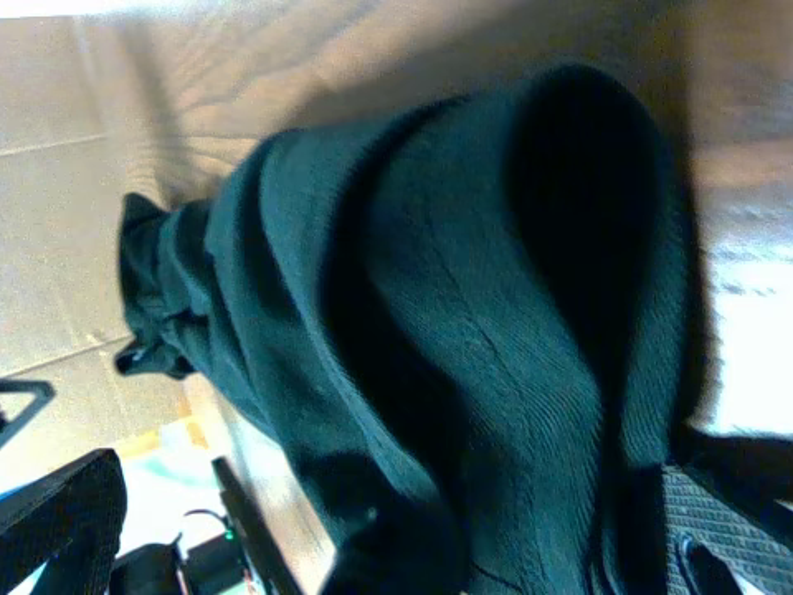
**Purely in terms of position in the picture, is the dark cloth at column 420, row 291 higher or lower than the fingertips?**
higher

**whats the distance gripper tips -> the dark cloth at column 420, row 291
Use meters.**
0.036

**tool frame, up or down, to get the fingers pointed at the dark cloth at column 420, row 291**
up

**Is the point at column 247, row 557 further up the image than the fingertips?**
no

